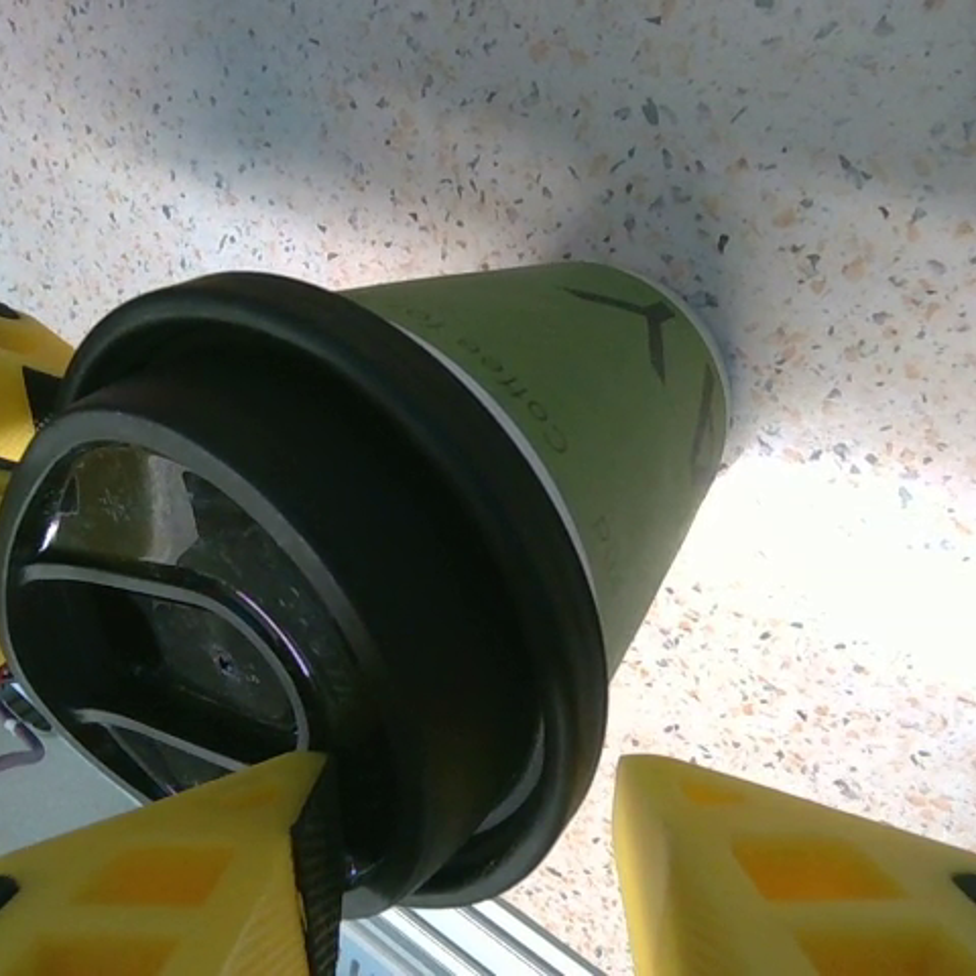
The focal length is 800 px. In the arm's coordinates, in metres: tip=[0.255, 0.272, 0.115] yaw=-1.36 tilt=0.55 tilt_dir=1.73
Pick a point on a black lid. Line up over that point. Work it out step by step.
Black lid: at (324, 613)
Spot straight below the gripper: (478, 791)
Error right in the image ~ -0.012 m
Error up in the image ~ 0.027 m
Image right, in the arm's axes = (cos(yaw), sin(yaw)) = (cos(-1.36), sin(-1.36)) = (0.209, -0.978)
Image up, in the arm's axes = (-sin(yaw), cos(yaw)) = (0.978, 0.209)
Move = error right * image right + error up * image up = -0.012 * (0.209, -0.978) + 0.027 * (0.978, 0.209) = (0.024, 0.017) m
New position = tip + move = (0.255, 0.272) + (0.024, 0.017) = (0.279, 0.289) m
Distance to move = sqrt(0.024**2 + 0.017**2) = 0.029 m
Lined up before moving (within 0.02 m)? 0.029 >= 0.02, so no
